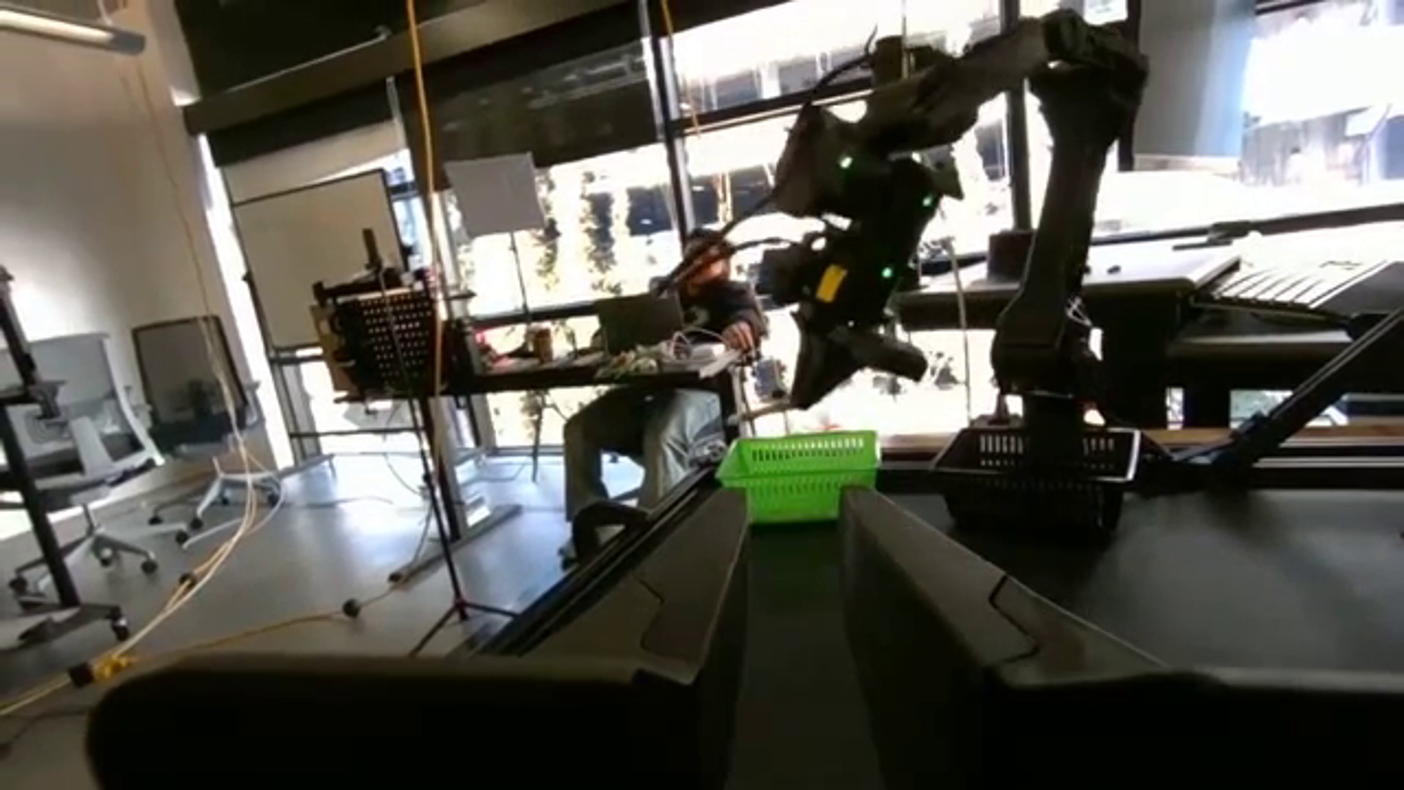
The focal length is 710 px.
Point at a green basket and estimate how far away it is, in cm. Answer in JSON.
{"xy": [793, 472], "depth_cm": 65.6}
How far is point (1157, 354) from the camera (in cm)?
89.7
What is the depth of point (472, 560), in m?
2.831
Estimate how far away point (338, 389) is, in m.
2.532
